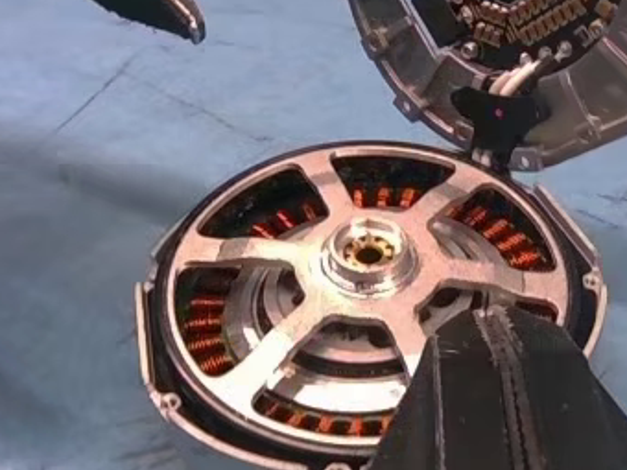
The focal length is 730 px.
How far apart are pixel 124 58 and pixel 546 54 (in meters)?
0.22

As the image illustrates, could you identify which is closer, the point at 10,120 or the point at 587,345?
the point at 587,345

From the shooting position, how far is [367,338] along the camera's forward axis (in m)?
0.14

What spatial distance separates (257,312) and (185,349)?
0.055ft

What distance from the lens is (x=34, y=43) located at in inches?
13.70

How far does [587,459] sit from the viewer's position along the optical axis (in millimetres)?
64

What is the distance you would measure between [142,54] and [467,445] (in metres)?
0.29

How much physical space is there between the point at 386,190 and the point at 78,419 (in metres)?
0.09

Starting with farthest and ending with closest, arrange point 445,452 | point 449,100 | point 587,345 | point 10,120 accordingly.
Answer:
point 10,120 > point 449,100 > point 587,345 > point 445,452

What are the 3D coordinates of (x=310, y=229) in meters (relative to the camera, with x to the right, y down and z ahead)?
(0.000, -0.001, 0.164)

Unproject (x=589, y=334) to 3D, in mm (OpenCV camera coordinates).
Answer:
(51, 18, 129)

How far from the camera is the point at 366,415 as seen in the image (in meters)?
0.13

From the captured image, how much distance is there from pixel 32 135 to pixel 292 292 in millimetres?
170

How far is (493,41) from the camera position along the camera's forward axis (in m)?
0.16

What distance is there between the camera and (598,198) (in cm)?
20.9

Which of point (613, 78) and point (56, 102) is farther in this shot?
point (56, 102)

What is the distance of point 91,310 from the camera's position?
202mm

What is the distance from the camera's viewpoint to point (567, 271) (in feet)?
0.47

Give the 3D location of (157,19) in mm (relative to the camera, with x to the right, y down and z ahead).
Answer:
(-36, -50, 176)

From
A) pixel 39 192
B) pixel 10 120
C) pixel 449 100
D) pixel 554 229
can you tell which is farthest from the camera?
pixel 10 120

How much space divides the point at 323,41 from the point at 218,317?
189mm

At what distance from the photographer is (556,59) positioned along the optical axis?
15.3 cm
